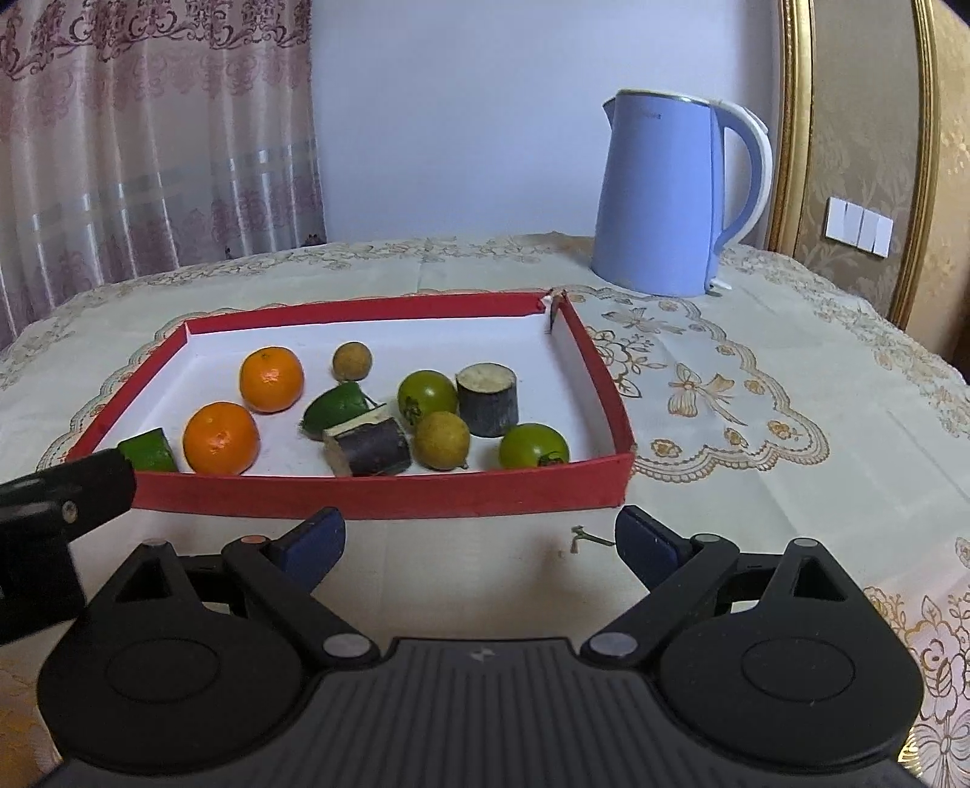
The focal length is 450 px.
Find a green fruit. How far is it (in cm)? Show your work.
Pixel: (527, 444)
Edge pixels: (499, 448), (565, 441)
Size in pixels = √((565 − 499)² + (448 − 441)²) = 66 px
True size ≈ 3.1 cm
Depth = focal length × true size ÷ size in pixels = 450 × 3.1 ÷ 66 = 21.1 cm
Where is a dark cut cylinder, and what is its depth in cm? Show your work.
Pixel: (486, 387)
Edge pixels: (484, 362), (489, 437)
Size in pixels = √((489 − 484)² + (437 − 362)²) = 75 px
True size ≈ 4.3 cm
Depth = focal length × true size ÷ size in pixels = 450 × 4.3 ÷ 75 = 25.8 cm
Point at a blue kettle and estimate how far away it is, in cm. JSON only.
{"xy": [661, 236], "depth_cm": 43.6}
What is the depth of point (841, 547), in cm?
17.6
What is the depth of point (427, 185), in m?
1.121
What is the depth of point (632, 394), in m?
0.297
